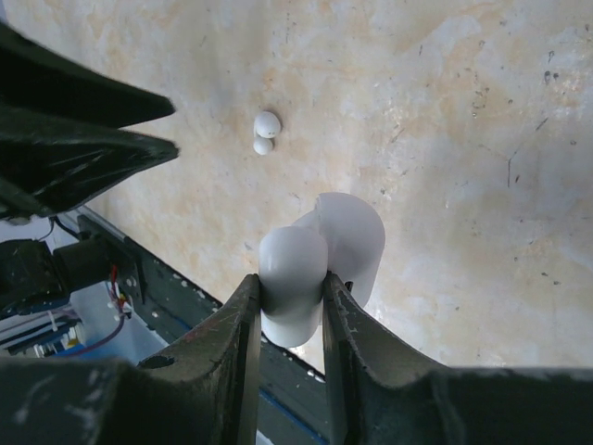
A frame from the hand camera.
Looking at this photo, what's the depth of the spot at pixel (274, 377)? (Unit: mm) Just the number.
355
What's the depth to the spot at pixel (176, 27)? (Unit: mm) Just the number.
309
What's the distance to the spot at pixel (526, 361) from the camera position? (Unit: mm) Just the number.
187
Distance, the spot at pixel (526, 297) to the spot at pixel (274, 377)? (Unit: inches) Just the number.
9.4
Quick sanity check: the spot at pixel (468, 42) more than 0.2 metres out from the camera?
no
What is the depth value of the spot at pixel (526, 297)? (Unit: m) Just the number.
0.178
